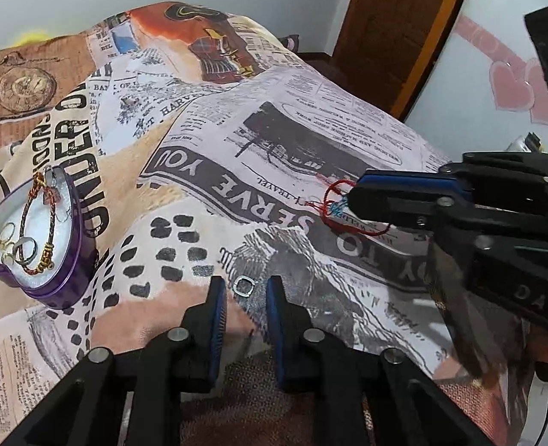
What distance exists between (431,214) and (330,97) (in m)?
0.242

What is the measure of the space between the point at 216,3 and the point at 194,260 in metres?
1.538

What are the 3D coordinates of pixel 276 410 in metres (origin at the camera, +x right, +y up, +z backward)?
(0.003, -0.073, -0.084)

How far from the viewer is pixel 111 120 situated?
21.6 cm

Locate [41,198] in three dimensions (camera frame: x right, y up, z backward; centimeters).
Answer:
(-16.7, 1.7, -13.5)

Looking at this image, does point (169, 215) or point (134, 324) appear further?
point (169, 215)

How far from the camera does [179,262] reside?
12.2 centimetres

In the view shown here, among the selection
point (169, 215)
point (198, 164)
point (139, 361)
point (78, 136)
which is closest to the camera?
point (139, 361)

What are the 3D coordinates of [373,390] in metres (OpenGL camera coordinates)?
(0.032, -0.050, -0.064)

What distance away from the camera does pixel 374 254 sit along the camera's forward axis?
143 millimetres

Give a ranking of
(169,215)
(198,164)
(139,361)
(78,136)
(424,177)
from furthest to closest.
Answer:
(78,136)
(198,164)
(169,215)
(424,177)
(139,361)

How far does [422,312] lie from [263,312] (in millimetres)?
82

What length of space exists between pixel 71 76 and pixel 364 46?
1910 millimetres

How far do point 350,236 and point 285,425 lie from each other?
10.6cm

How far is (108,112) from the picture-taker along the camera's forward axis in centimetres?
22.4

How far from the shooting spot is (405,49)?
131.5cm

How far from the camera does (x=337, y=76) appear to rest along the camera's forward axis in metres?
1.784

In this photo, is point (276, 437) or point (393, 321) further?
point (393, 321)

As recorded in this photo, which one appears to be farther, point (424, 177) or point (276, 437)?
point (424, 177)

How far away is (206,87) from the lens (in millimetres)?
251

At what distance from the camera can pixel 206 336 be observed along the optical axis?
7.9cm

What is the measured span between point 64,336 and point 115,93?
0.908 ft

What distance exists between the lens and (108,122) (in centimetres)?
21.4
